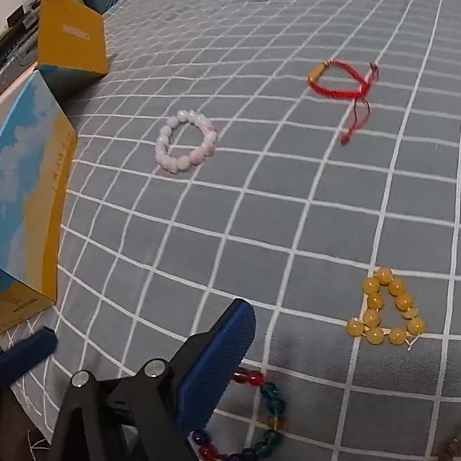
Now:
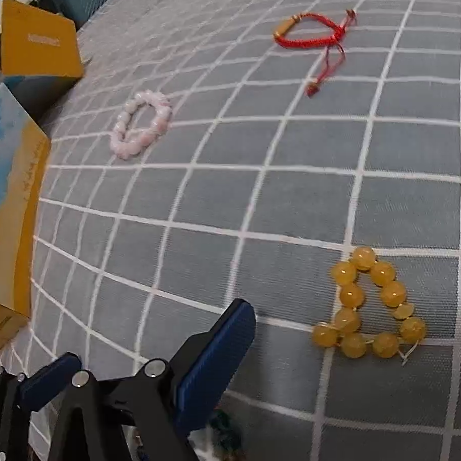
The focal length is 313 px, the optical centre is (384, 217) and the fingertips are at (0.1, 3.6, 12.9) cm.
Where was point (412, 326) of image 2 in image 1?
[415, 324]
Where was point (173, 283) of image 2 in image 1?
[229, 284]
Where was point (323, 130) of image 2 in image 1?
[354, 176]
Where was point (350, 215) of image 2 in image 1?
[375, 244]
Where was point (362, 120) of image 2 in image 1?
[384, 171]
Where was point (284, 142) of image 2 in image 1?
[323, 182]
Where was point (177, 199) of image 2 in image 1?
[232, 216]
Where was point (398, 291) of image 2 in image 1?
[408, 299]
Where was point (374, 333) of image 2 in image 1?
[389, 327]
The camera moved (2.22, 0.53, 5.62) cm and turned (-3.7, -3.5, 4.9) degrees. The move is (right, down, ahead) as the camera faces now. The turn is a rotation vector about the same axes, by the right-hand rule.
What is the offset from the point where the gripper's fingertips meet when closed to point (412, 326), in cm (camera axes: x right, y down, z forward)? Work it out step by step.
Same point in image 1: (415, 324)
Lens distortion: small
With the camera's turn undone = (415, 324) rotated by (3.7, 3.5, -4.9) degrees = (442, 299)
Disparity in x = 442 − 412 = 30 px
Pixels from centre = 442 − 384 = 58 px
Depth = (focal length × move right − pixels from centre × move ahead) ÷ disparity = (313 × 2.22 − 58 × 5.62) ÷ 30 = (694.86 − 325.96) ÷ 30 = 368.9 ÷ 30 = 12.3 cm
Right of the camera ≈ 1.1 cm
Down from the camera ≈ 4.5 cm
Offset = (right, down, depth) − fingertips = (1.1, 4.5, 12.3) − (0.1, 3.6, 12.9) = (1.0, 0.9, -0.6) cm
Would closing now pinch that exact spot? yes
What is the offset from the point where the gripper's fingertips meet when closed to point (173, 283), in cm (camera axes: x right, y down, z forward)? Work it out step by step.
Same point in image 1: (229, 284)
Lens distortion: too large to triangulate
Depth by eye ≈ 12.5 cm
Right of the camera ≈ -10.4 cm
Down from the camera ≈ 3.3 cm
Offset = (right, down, depth) − fingertips = (-10.4, 3.3, 12.5) − (0.1, 3.6, 12.9) = (-10.5, -0.3, -0.4) cm
Would closing now pinch that exact spot? no
